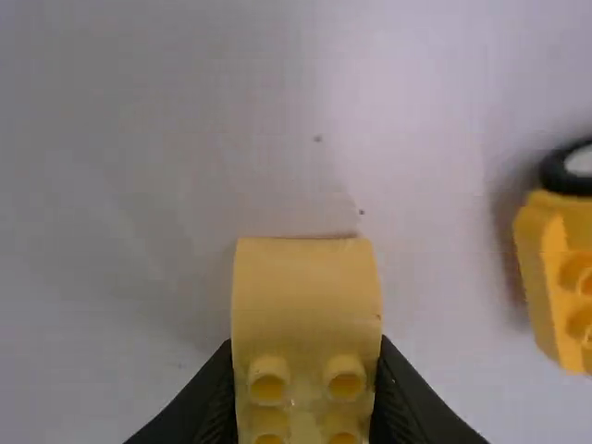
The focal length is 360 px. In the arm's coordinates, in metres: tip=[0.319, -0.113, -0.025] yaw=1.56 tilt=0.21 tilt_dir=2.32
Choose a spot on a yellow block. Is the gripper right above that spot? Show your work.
Yellow block: at (305, 296)
Going straight down, the gripper lands at: (305, 356)
Gap right in the image ≈ -0.001 m
Gap up in the image ≈ 0.026 m
Image right, in the arm's axes = (cos(yaw), sin(yaw)) = (cos(1.56), sin(1.56)) = (0.011, 1.000)
Image up, in the arm's axes = (-sin(yaw), cos(yaw)) = (-1.000, 0.011)
Move = gap right × image right + gap up × image up = -0.001 × (0.011, 1.000) + 0.026 × (-1.000, 0.011) = (-0.026, -0.001) m
New position = tip + move = (0.319, -0.113) + (-0.026, -0.001) = (0.293, -0.114) m
Distance to move = √((-0.026)² + (-0.001)²) = 0.026 m
Lined up (within 0.02 m)? 0.026 ≥ 0.02, so no
